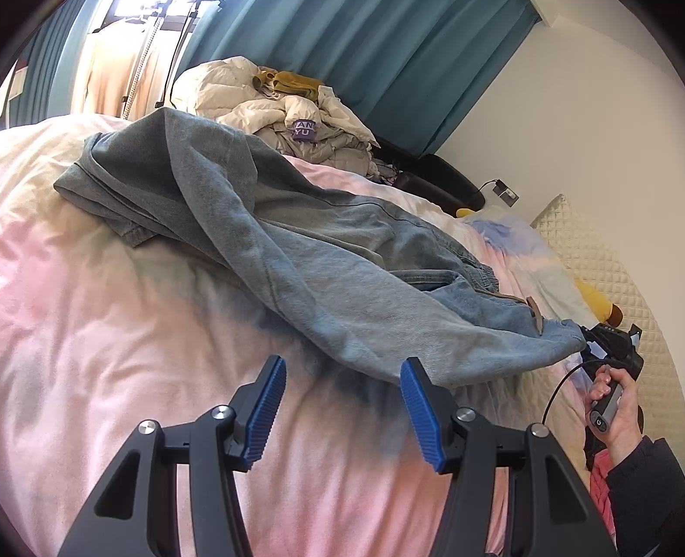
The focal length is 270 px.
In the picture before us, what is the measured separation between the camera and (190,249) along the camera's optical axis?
0.785ft

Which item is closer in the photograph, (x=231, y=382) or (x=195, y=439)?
(x=195, y=439)

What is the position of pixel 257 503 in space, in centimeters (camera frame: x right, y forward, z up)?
(-5.5, 11.8, -14.3)

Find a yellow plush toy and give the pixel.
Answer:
(598,301)

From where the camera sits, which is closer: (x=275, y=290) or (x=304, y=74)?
(x=275, y=290)

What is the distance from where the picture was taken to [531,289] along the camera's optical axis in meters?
0.758

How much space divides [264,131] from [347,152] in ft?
1.177

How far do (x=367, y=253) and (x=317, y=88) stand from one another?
955 mm

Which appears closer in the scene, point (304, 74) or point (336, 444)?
point (336, 444)

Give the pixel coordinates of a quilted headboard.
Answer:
(603, 266)

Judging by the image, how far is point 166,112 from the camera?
0.159 meters

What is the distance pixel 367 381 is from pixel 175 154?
0.268 meters

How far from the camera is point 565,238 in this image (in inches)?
37.27

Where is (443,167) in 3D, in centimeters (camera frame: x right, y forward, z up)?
(68.3, 161.1, 76.2)

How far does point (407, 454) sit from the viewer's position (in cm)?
19.8

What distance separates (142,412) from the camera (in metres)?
0.120

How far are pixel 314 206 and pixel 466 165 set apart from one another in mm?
1596

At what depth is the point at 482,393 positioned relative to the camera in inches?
12.74

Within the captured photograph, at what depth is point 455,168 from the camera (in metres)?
1.629
